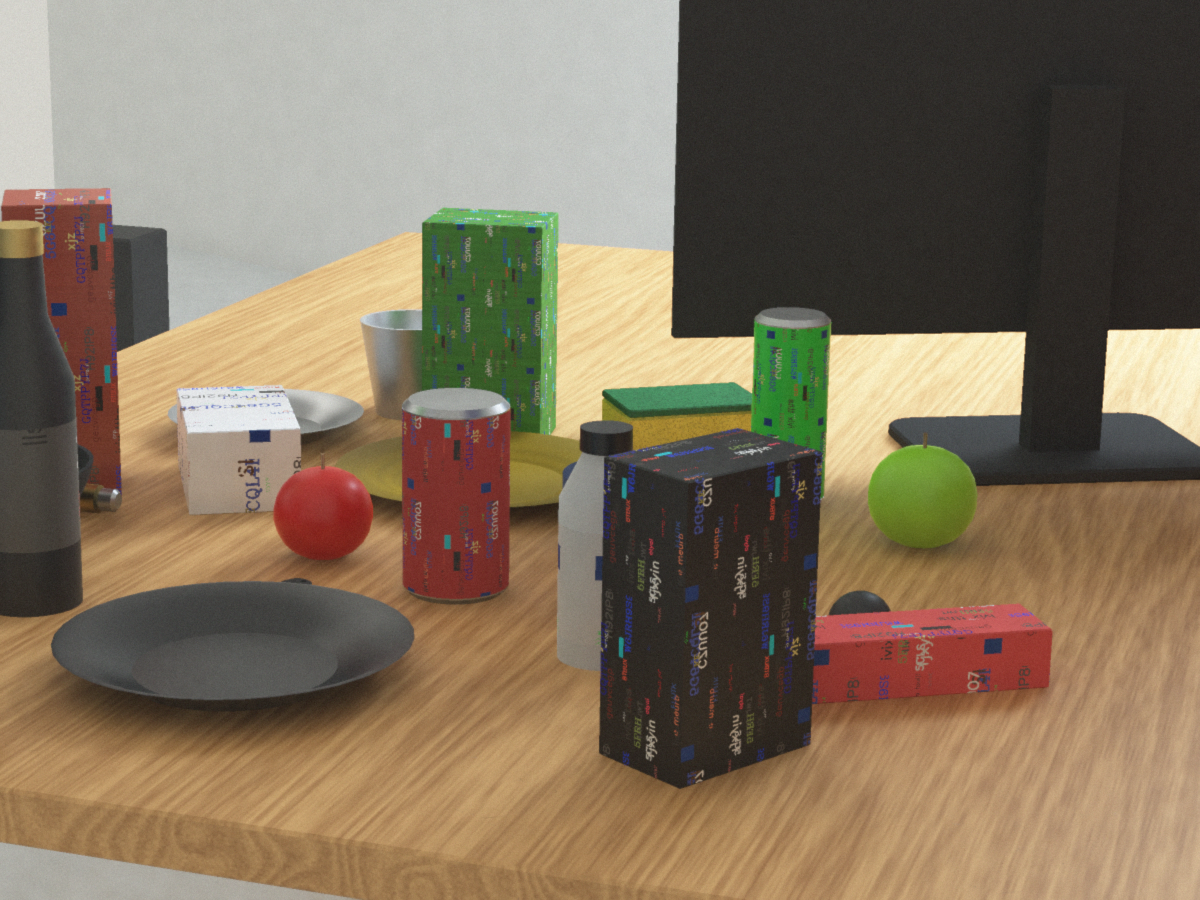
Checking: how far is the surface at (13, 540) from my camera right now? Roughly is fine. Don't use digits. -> One hundred forty-six centimetres
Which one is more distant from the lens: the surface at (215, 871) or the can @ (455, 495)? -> The can @ (455, 495)
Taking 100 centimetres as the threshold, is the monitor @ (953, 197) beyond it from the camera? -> Yes
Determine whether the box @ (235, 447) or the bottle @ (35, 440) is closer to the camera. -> The bottle
